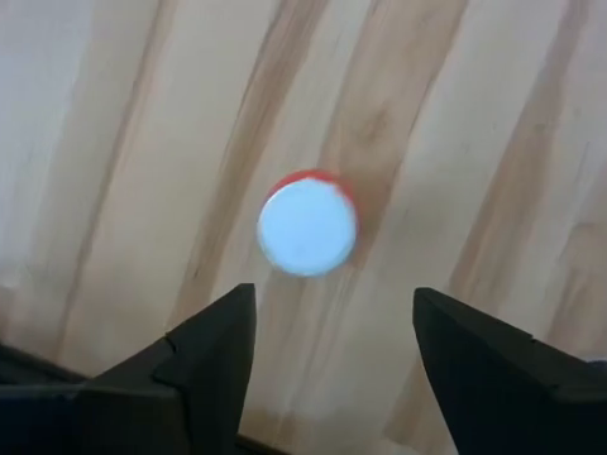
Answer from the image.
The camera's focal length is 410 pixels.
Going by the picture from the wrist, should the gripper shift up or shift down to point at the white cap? Up.
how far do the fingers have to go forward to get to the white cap About 1.0 centimetres.
